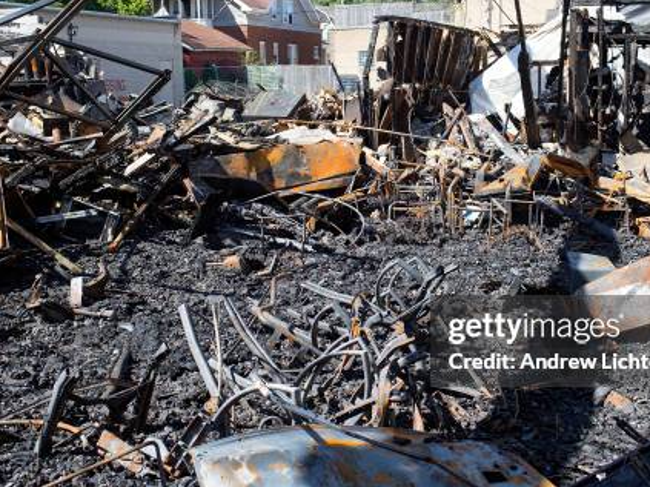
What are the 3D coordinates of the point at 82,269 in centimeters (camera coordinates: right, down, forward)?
(-240, 26, 852)

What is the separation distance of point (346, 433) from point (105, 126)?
6424mm

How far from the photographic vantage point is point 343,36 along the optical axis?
4621 cm

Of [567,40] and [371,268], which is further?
[567,40]

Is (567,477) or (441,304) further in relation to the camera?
(441,304)

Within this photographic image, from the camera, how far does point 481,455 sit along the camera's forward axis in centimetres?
386

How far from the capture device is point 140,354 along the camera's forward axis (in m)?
6.59

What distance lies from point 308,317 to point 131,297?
2028 mm

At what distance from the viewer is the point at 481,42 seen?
20.2m

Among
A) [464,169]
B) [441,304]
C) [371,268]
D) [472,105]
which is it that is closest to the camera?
[441,304]

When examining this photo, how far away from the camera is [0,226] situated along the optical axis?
8.34 meters

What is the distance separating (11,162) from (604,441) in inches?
270

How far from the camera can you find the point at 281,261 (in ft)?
30.5

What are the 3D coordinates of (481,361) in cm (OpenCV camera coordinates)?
(108, 82, 590)

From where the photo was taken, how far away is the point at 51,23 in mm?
7663

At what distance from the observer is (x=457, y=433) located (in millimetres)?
5066

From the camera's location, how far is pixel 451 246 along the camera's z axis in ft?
33.2

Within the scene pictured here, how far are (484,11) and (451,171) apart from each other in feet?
80.2

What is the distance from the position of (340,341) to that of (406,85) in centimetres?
1112

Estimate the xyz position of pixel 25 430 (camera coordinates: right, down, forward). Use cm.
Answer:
(-182, 114, 524)

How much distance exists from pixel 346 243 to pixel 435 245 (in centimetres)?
107

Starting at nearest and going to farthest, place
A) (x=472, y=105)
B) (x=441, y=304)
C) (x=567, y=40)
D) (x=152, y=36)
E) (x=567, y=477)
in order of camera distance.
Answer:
(x=567, y=477)
(x=441, y=304)
(x=567, y=40)
(x=472, y=105)
(x=152, y=36)

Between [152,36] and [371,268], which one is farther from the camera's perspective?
[152,36]
